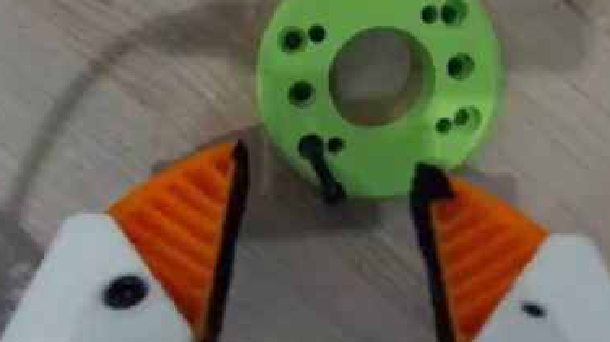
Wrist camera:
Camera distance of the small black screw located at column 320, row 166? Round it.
About 21 centimetres.
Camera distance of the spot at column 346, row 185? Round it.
About 21 centimetres.
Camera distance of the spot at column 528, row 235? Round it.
About 15 centimetres.
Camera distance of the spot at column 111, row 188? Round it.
About 23 centimetres.
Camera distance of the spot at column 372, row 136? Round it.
About 21 centimetres.
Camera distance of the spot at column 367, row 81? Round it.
About 22 centimetres.
